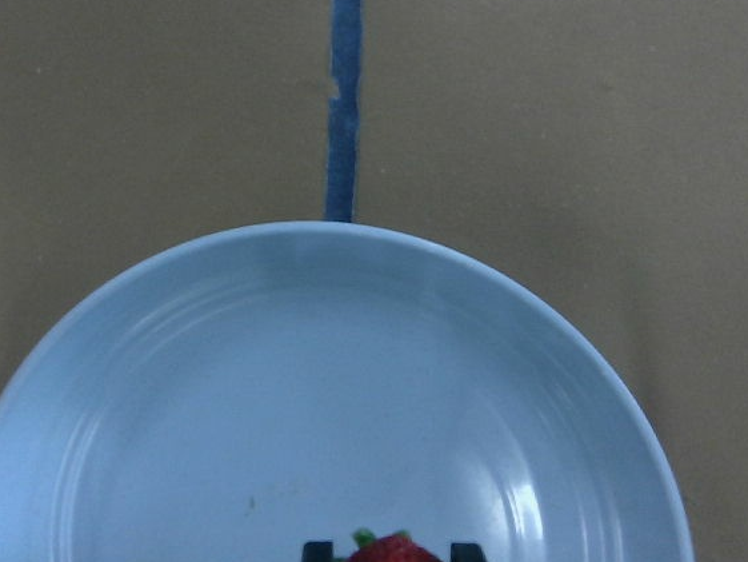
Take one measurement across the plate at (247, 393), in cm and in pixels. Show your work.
True size ≈ 17.0 cm
Edges: (2, 394), (631, 394)
Size in pixels = 631 - 2 = 629 px
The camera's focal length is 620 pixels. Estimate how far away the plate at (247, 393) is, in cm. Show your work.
Depth = focal length × true size / size in pixels = 620 × 17.0 / 629 = 16.8 cm
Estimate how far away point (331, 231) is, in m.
0.166
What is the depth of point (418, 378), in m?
0.183
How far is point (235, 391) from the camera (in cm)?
18.6
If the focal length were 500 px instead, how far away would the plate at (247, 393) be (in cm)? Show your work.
Depth = focal length × true size / size in pixels = 500 × 17.0 / 629 = 13.5 cm
